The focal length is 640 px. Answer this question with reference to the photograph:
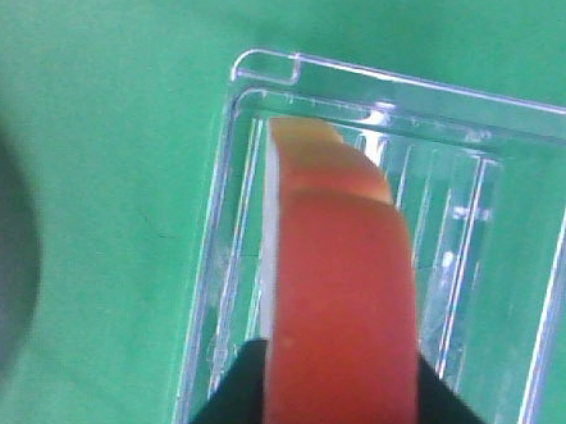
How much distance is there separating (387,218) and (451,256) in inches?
7.73

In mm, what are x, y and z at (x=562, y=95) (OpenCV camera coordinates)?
(122, -51, 276)

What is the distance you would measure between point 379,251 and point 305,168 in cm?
2.2

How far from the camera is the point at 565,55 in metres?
0.27

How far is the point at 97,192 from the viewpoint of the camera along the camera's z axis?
0.24m

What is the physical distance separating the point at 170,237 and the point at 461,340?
0.446 ft

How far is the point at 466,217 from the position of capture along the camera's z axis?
27.6cm

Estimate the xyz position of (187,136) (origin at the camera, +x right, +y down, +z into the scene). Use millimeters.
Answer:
(-37, -29, 248)

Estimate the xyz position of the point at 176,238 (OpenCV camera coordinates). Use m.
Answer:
(-0.042, 0.011, 0.254)

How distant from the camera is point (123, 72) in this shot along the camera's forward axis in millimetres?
240

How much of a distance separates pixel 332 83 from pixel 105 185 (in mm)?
95

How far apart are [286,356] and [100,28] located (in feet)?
0.62

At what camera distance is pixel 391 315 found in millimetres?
83

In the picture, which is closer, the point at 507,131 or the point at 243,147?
the point at 507,131

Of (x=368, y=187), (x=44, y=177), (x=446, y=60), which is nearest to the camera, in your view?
(x=368, y=187)

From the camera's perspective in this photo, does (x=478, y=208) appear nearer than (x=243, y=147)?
No

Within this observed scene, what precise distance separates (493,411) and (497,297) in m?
0.06

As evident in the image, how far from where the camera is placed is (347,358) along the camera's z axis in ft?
0.26

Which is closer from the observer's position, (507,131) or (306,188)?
(306,188)

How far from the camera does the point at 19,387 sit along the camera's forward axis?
0.827 feet

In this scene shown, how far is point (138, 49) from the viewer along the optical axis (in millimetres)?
239

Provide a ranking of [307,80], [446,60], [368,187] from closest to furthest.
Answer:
1. [368,187]
2. [307,80]
3. [446,60]

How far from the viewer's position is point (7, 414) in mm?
253
